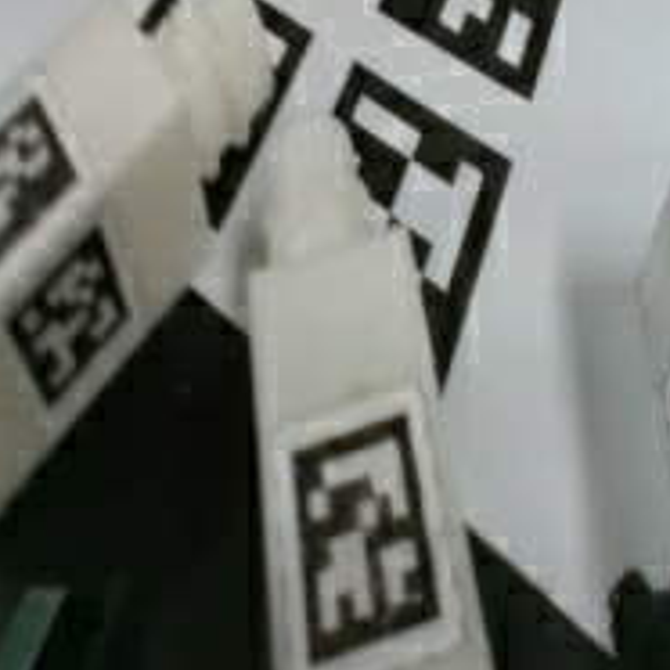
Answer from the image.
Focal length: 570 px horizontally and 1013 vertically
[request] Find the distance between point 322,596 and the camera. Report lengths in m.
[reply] It's 0.085 metres away.
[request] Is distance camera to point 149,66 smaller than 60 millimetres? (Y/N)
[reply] N.
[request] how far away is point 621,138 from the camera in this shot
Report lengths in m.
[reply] Somewhere near 0.153 metres.
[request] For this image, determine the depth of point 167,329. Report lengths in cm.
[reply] Looks like 13.7 centimetres.
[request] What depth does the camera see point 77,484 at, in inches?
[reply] Roughly 4.9 inches from the viewpoint.
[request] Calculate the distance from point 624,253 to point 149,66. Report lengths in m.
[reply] I'd say 0.115 metres.
